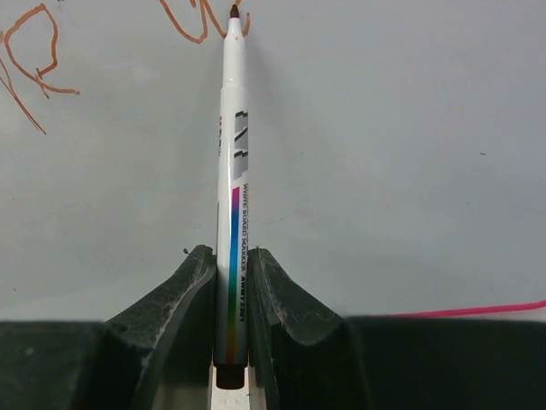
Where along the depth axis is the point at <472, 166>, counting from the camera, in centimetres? About 19.7 centimetres from the camera.
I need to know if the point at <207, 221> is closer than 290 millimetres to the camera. Yes
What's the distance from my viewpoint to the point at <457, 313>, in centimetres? About 26.9 centimetres from the camera.
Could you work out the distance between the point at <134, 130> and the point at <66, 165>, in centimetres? It's about 4.5 centimetres.
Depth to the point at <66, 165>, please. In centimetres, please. It's roughly 19.4 centimetres from the lens.
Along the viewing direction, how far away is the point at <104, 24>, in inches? 6.0 inches, roughly.
